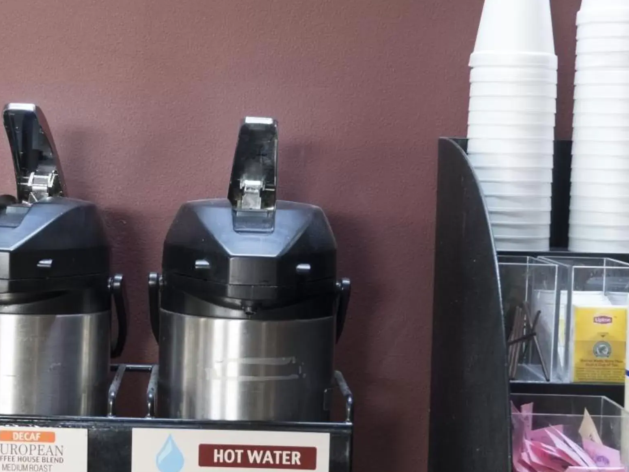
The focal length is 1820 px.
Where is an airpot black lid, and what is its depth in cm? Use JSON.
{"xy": [24, 237], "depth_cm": 151.1}
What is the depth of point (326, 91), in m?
1.69
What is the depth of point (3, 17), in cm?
168.9
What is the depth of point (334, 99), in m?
1.69
